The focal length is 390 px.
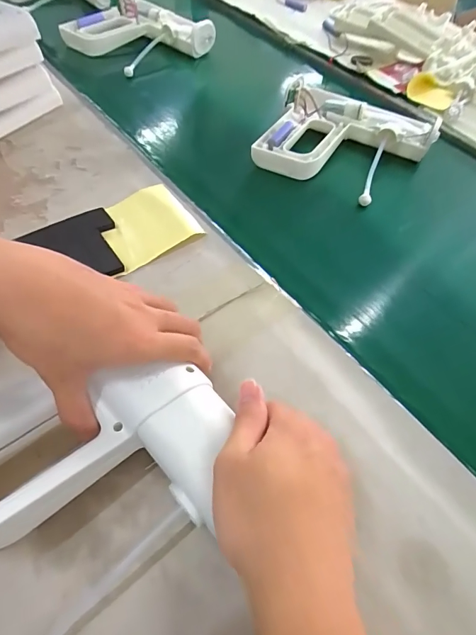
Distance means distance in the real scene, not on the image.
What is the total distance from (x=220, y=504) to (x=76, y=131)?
0.51 meters

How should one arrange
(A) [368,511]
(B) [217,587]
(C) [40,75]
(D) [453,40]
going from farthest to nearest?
(D) [453,40] → (C) [40,75] → (A) [368,511] → (B) [217,587]

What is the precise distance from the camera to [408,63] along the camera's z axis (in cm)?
70.2

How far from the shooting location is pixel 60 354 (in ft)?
0.77

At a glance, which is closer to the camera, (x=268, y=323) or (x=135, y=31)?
(x=268, y=323)

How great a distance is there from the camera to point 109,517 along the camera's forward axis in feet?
0.90

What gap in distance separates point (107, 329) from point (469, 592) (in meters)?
0.29

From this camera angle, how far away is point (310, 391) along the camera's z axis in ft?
1.08

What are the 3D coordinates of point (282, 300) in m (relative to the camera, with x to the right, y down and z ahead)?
(0.044, -0.017, 0.384)

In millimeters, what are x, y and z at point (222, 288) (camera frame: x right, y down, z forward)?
(-16, -29, 383)

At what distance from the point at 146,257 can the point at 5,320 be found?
20.1cm

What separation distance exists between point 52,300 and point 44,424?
106 mm

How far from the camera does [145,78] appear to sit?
0.68m

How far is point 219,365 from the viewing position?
34.4 cm

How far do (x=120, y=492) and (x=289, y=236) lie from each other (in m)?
0.44

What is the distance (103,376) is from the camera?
0.27m

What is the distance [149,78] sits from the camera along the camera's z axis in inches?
27.12

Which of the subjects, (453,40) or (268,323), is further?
(453,40)

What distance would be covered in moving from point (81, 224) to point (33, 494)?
281 mm

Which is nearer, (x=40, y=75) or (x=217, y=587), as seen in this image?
(x=217, y=587)

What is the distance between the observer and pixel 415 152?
21.10 inches

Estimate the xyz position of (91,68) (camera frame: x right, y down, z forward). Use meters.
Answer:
(-0.262, -0.446, 0.704)

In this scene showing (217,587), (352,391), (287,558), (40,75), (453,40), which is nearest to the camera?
(287,558)
